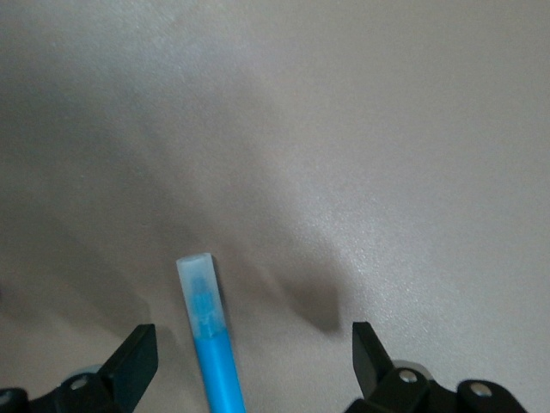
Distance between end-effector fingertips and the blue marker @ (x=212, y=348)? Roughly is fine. Around 26 millimeters to the blue marker @ (x=212, y=348).
